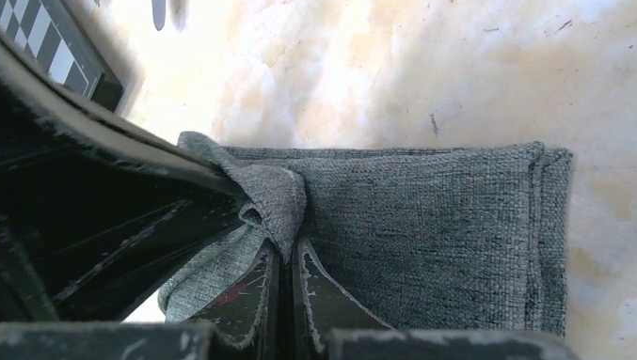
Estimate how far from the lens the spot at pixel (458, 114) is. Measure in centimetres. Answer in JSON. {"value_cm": 13.2}
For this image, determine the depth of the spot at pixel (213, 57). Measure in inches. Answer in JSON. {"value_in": 8.4}
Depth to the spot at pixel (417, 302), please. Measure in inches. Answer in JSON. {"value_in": 4.8}
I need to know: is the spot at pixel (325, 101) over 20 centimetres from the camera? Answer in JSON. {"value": false}
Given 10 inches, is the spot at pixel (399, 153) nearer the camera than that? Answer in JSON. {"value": true}
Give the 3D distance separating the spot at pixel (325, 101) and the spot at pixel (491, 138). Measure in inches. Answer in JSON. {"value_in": 2.6}
